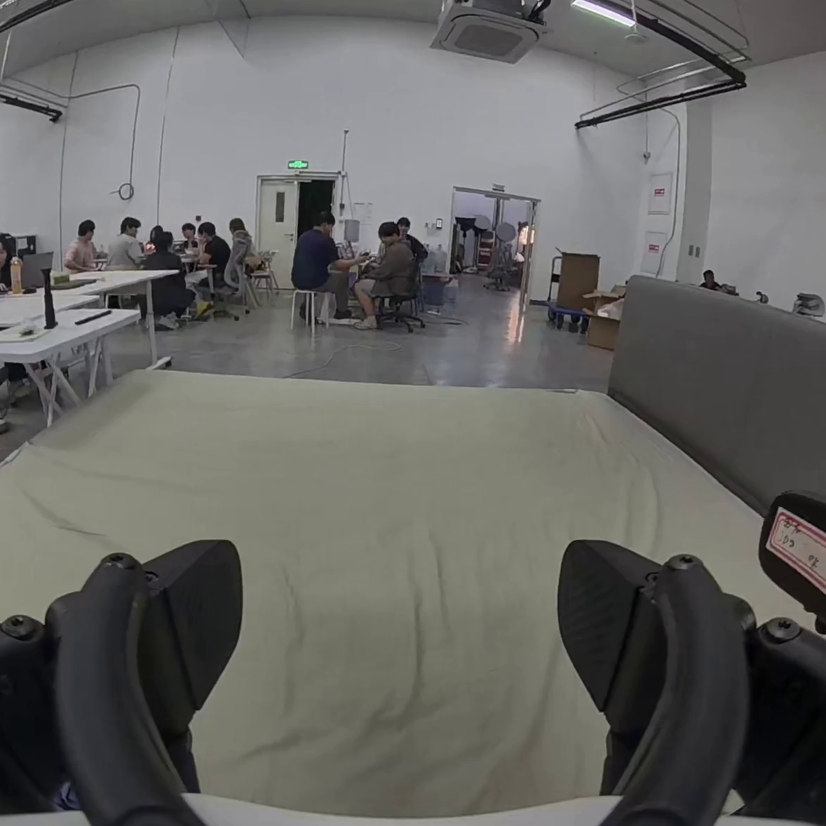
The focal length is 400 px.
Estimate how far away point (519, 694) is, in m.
0.393
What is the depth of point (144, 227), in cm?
625.4
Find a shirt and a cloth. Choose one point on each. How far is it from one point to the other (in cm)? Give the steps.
Shirt: pixel (317, 250), depth: about 385.9 cm
Cloth: pixel (125, 250), depth: about 388.9 cm
Offset across the image: about 239.1 cm
Depth offset = 388.9 - 385.9 = 3.0 cm
Straight-line distance = sqrt(offset across the image^2 + depth offset^2) = sqrt(239.1^2 + 3.0^2) = 239.1 cm
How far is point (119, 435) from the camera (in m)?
0.925
